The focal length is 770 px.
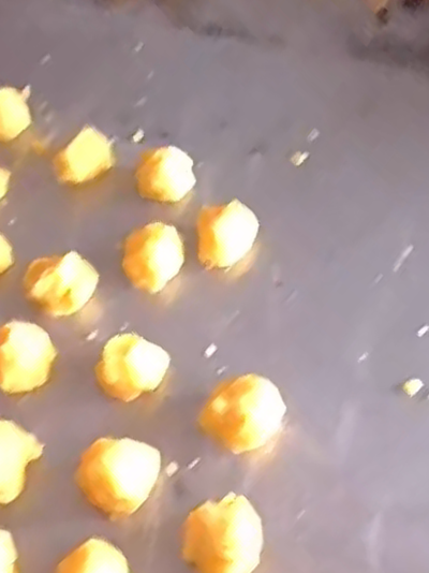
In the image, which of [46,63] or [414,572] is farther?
[46,63]

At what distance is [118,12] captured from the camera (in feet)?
1.918

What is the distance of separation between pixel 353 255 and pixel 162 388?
0.134 m

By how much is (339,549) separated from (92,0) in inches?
17.61

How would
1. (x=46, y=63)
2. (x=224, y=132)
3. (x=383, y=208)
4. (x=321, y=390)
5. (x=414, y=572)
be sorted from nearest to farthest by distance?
(x=414, y=572) → (x=321, y=390) → (x=383, y=208) → (x=224, y=132) → (x=46, y=63)

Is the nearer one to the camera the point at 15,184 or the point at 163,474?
the point at 163,474

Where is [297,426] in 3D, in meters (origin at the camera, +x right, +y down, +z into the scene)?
(0.042, 0.070, 0.386)

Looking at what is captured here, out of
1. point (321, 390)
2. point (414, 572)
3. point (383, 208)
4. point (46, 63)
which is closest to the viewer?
point (414, 572)

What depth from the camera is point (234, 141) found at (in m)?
0.495

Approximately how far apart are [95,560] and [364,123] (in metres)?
0.315

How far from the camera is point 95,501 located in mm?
356

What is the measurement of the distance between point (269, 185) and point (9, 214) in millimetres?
163

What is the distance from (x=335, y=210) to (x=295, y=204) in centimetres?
2.5

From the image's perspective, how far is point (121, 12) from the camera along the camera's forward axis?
58.2 centimetres

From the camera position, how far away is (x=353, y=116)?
0.502 metres

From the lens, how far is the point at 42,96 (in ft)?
1.714

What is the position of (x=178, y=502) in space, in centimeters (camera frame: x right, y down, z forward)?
(-1.7, 10.3, 37.0)

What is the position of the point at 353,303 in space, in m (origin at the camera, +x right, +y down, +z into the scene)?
(0.077, 0.009, 0.423)

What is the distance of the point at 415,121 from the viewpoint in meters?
0.494

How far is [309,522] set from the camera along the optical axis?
14.15 inches

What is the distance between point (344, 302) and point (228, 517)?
0.473ft

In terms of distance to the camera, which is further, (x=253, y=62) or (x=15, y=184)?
(x=253, y=62)

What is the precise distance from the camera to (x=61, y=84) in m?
0.536
